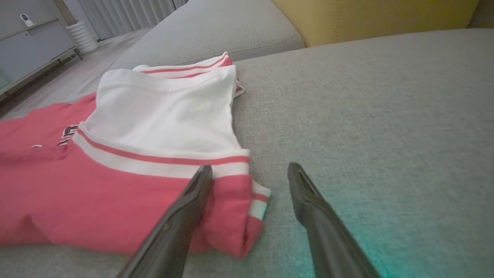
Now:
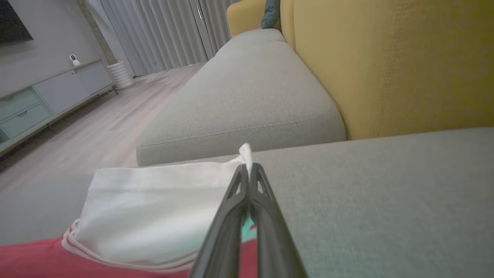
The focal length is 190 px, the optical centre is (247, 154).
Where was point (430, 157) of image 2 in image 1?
[364, 42]
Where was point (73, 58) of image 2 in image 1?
[25, 18]
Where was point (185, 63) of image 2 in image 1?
[154, 22]
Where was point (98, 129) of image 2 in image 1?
[64, 94]
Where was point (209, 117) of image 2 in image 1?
[175, 48]
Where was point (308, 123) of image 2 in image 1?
[271, 48]
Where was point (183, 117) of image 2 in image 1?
[148, 51]
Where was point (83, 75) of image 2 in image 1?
[40, 38]
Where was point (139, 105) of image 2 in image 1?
[107, 67]
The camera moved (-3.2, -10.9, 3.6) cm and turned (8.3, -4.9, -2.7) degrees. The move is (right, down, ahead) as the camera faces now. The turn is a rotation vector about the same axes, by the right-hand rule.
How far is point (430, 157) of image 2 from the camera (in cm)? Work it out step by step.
Match in image 1: (364, 42)
Lens distortion: too large to triangulate
Estimated depth ≈ 21.4 cm
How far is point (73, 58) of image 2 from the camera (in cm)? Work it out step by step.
Match in image 1: (25, 18)
Lens distortion: too large to triangulate
Estimated depth ≈ 237.5 cm
